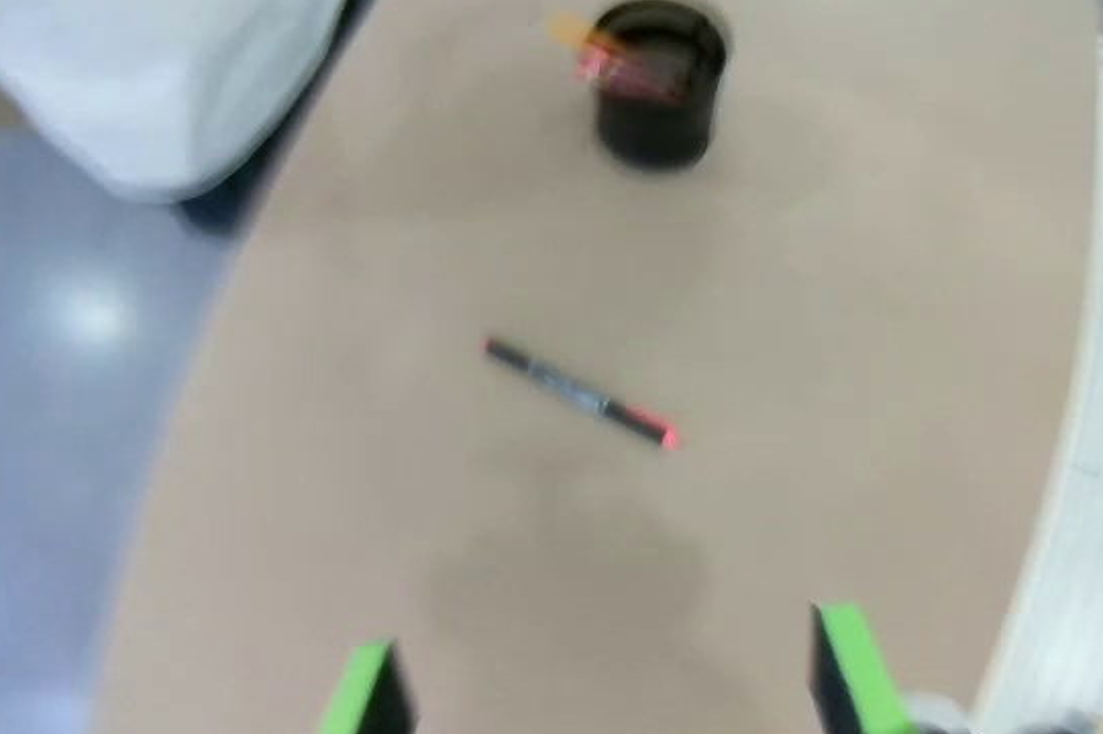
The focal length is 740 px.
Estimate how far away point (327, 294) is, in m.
0.483
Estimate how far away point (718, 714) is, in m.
0.448
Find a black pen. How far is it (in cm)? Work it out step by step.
Location: (545, 376)
Opposite edges: (485, 347), (678, 441)
Size in pixels = sqrt((678 - 485)**2 + (441 - 347)**2) = 215 px
Actual size ~ 13.6 cm
Distance from the camera = focal length * actual size / size in pixels = 740 * 13.6 / 215 = 46.8 cm
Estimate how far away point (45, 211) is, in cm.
151.6
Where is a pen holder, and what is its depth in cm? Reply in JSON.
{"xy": [655, 131], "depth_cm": 43.1}
